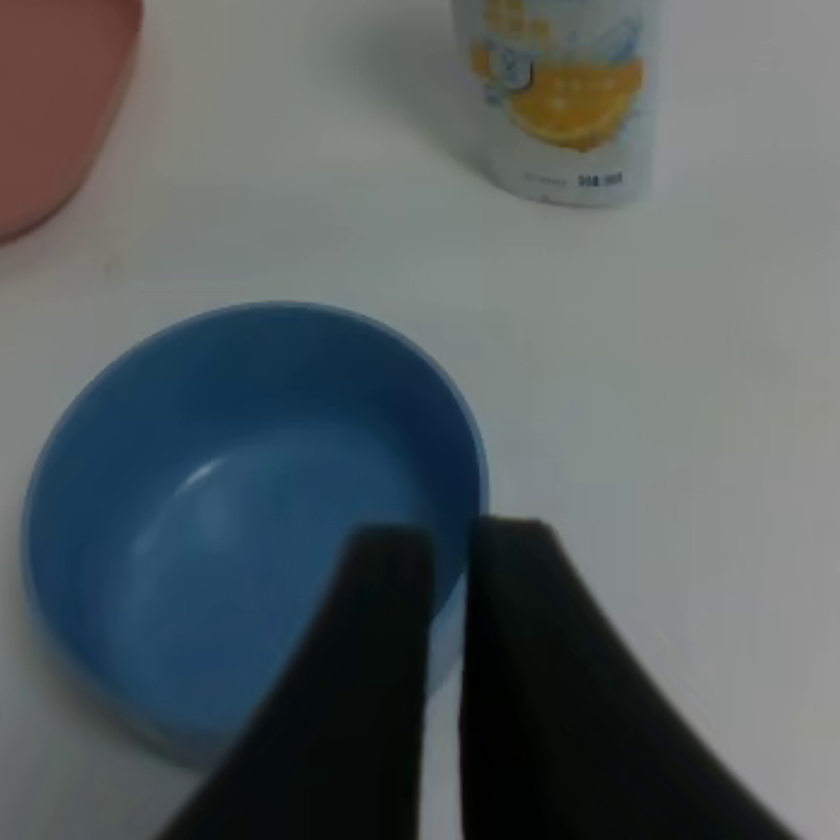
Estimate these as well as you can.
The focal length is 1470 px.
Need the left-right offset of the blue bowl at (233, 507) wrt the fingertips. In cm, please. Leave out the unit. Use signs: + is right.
-4.3
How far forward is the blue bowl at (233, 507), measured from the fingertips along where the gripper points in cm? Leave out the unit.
25.0
